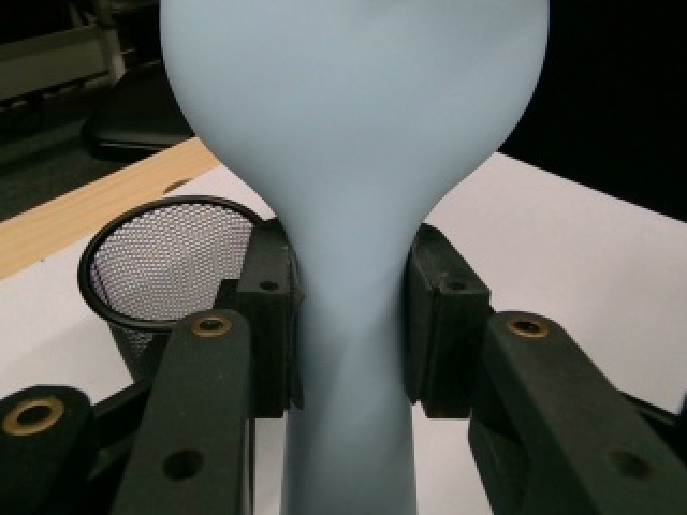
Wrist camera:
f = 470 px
closer to camera: the narrow handle at (351, 355) or point (86, 333)?
The narrow handle at (351, 355).
Point (168, 277) or point (443, 329): which one is nearer the camera?
Point (443, 329), by the look of it.
Tell me which of point (31, 181) and point (54, 271) sits nearer to the lens.
point (54, 271)
i need the depth for point (129, 363)
0.227 m or so.
What depth would a depth sensor at the camera report for point (37, 348)?
The camera is 0.281 m from point (37, 348).
Give an estimate of the distance between point (168, 277) and point (129, 363).
0.060 m
how far is it point (443, 329) to the narrow handle at (351, 355)
About 0.021 m.
